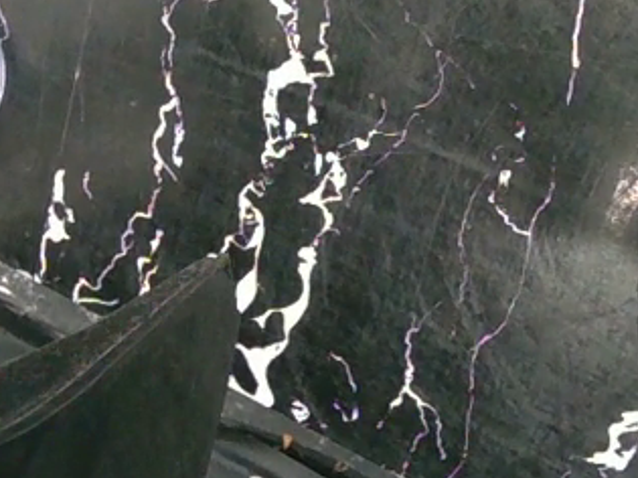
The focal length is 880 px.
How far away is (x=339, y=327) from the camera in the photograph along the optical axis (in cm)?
27.9

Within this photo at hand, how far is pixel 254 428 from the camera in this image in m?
0.306

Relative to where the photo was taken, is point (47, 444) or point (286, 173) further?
point (286, 173)

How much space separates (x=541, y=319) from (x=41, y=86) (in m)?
0.187

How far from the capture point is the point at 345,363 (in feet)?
0.922

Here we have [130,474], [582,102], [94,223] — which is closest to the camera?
[130,474]

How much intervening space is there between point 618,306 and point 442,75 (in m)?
0.080

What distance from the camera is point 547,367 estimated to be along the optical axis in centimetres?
24.8

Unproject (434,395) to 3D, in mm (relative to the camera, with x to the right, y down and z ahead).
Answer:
(36, 47, 268)

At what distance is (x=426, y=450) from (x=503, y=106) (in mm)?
110

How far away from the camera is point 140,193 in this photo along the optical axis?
304 millimetres

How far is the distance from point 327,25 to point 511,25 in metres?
0.056

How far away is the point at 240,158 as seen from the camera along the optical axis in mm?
281

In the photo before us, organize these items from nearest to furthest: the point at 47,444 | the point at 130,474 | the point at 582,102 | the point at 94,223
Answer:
1. the point at 47,444
2. the point at 130,474
3. the point at 582,102
4. the point at 94,223

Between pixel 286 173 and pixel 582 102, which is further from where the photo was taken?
pixel 286 173

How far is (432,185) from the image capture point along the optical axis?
0.827ft

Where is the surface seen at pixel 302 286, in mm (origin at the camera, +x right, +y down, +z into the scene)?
(-4, 14, 281)

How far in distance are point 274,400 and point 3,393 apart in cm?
20.7

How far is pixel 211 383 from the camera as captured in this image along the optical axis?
13.9 centimetres

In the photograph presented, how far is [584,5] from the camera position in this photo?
0.717 feet

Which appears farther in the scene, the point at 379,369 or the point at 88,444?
the point at 379,369

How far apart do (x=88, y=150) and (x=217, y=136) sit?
0.174ft

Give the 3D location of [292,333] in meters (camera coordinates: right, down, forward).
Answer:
(-0.007, 0.029, 0.288)
